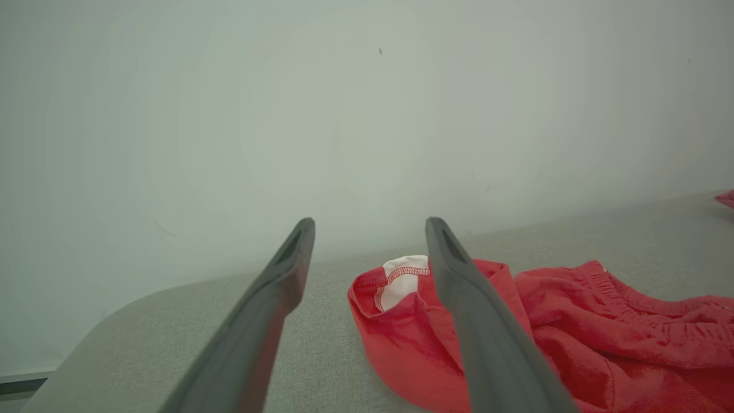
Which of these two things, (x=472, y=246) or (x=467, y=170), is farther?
(x=467, y=170)

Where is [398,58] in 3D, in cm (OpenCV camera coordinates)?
(4.6, -25.1, 42.7)

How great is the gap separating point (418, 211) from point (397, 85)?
0.745 feet

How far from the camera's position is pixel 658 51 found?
18.27 inches

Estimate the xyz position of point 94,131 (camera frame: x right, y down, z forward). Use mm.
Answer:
(-429, -136, 409)

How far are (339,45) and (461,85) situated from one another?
0.208 m

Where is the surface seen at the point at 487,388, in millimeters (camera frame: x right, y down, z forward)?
(26, 37, 59)

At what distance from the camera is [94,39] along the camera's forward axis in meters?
0.362

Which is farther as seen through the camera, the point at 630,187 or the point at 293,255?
the point at 630,187

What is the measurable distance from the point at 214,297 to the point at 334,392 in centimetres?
21.2

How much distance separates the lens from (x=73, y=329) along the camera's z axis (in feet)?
1.758

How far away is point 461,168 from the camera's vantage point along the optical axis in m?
0.515

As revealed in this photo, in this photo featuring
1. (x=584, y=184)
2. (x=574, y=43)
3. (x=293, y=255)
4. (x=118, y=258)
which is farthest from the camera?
(x=584, y=184)

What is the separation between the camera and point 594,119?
0.506 m

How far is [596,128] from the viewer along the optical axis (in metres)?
0.513

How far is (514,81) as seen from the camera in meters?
0.461

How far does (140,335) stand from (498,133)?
0.602 meters

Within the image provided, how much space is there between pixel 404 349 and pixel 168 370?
0.226 m

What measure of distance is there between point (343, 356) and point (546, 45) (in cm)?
55.5

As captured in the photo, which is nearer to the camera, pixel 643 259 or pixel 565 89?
pixel 643 259

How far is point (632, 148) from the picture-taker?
1.771 ft

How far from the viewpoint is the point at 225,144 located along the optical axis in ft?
1.462

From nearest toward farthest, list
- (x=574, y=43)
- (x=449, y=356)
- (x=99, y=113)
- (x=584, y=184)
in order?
(x=449, y=356) → (x=99, y=113) → (x=574, y=43) → (x=584, y=184)
